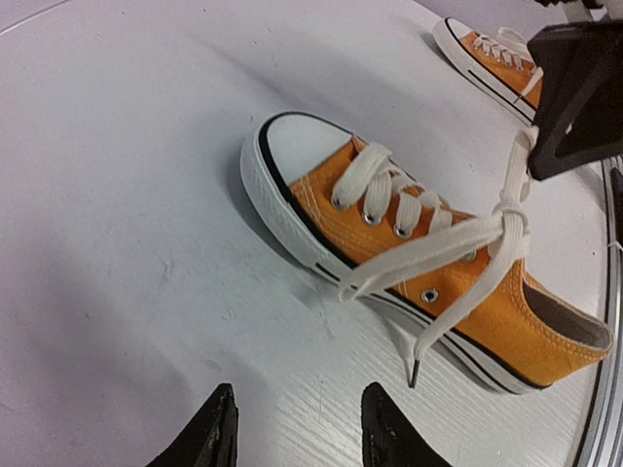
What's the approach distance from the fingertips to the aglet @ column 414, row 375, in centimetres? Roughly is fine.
~5 centimetres
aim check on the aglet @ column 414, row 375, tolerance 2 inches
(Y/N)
N
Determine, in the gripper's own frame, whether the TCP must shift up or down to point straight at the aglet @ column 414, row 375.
down
